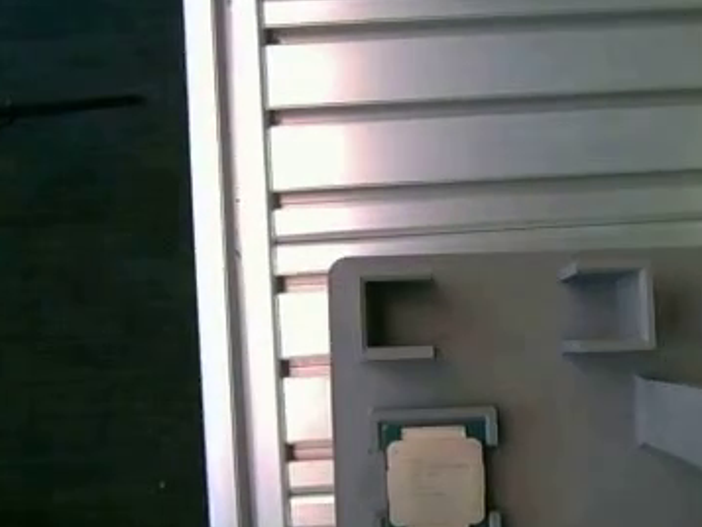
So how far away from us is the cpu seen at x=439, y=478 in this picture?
34.0 cm
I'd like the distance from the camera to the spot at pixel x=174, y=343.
123.6 cm
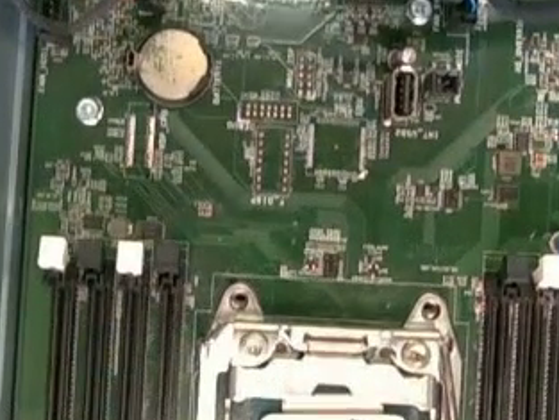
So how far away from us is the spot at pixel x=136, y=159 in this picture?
20.7 cm
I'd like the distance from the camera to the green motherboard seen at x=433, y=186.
21.0 cm
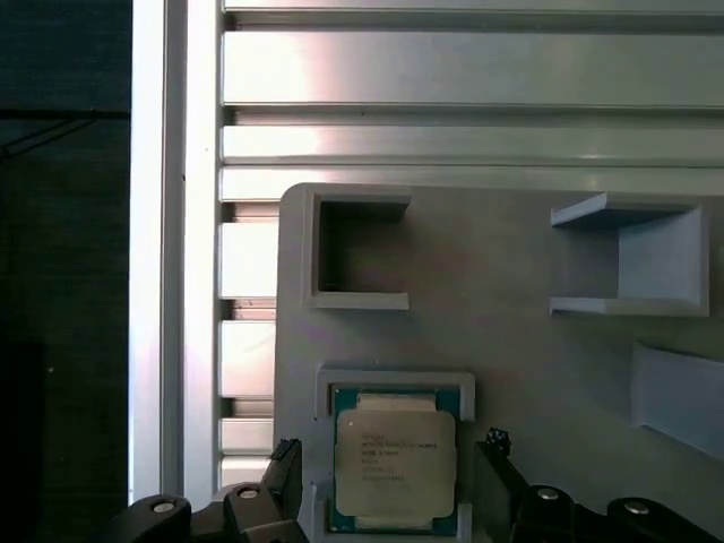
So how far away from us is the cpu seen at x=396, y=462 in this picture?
15.9 cm
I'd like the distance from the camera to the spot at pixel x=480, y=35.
18.5 cm
